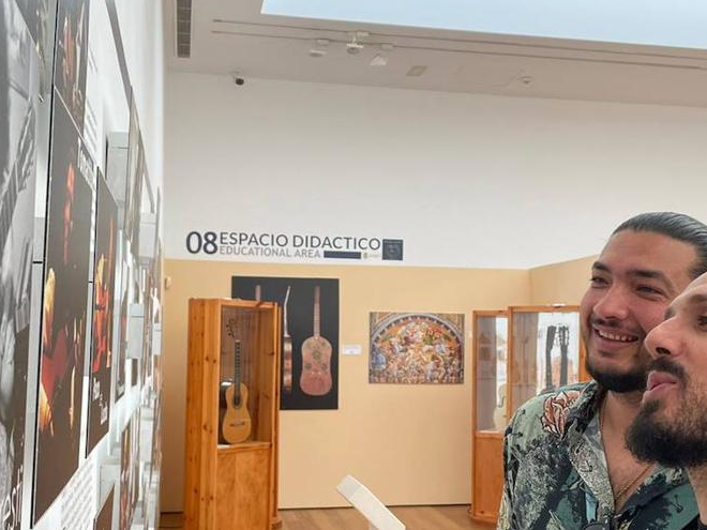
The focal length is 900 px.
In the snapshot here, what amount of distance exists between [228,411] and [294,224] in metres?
2.77

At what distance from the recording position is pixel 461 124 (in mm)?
10562

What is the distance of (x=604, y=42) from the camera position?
857 cm

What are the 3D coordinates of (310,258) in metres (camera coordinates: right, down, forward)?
(-0.48, -0.07, 10.18)

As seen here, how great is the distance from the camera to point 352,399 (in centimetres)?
1016

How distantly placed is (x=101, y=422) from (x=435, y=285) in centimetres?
888

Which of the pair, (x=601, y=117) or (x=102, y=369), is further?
(x=601, y=117)

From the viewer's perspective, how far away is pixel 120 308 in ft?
6.48

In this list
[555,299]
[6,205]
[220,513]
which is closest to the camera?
[6,205]

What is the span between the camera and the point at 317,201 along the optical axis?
1022 cm

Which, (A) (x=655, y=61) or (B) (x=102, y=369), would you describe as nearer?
(B) (x=102, y=369)

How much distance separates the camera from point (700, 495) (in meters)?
1.46

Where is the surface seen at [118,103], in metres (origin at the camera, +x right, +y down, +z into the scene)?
(-0.54, -0.37, 2.12)

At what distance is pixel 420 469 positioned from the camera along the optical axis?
10.2 meters

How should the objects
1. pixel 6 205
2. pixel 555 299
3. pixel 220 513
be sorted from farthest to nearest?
1. pixel 555 299
2. pixel 220 513
3. pixel 6 205

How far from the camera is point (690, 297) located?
151 cm

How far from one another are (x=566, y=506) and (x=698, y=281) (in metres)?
0.61

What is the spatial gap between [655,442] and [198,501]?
690 centimetres

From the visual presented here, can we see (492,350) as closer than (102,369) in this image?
No

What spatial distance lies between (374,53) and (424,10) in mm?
967

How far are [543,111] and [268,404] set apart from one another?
4964mm

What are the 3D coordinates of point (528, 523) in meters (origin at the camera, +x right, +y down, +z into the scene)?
(0.39, 0.58, 1.97)

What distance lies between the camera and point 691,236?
1874 millimetres
